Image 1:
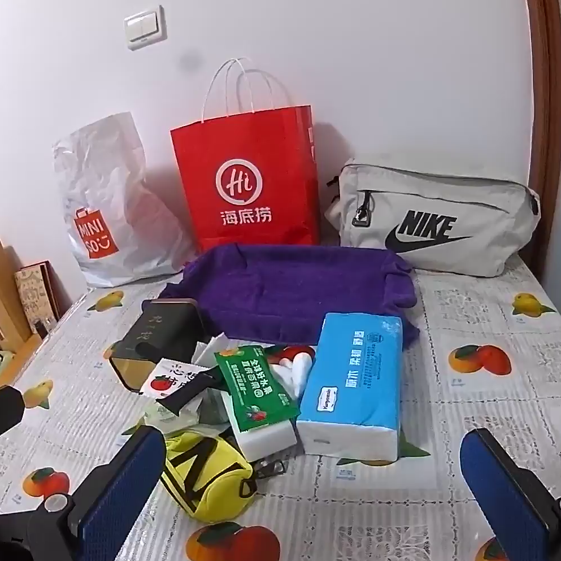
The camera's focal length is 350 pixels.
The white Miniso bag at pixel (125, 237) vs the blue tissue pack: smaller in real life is the blue tissue pack.
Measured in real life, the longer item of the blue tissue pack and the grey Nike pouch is the grey Nike pouch.
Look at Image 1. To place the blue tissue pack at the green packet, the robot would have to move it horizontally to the left in the image.
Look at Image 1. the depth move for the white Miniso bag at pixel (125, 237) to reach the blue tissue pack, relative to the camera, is closer
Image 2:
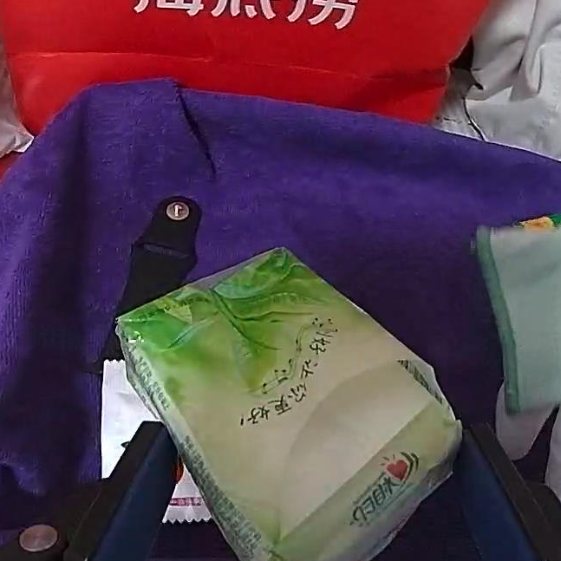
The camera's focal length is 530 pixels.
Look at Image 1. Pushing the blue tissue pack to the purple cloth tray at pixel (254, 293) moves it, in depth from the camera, farther
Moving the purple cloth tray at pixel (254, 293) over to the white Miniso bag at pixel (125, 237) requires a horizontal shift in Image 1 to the left.
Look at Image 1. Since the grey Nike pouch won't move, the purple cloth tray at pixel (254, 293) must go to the right in the image to meet it.
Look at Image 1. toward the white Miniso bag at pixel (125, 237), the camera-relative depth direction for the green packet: farther
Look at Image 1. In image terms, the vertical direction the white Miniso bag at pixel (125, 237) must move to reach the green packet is down.
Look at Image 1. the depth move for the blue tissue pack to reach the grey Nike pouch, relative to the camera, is farther
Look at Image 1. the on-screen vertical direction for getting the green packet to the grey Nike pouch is up
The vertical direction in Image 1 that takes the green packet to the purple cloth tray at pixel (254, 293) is up.
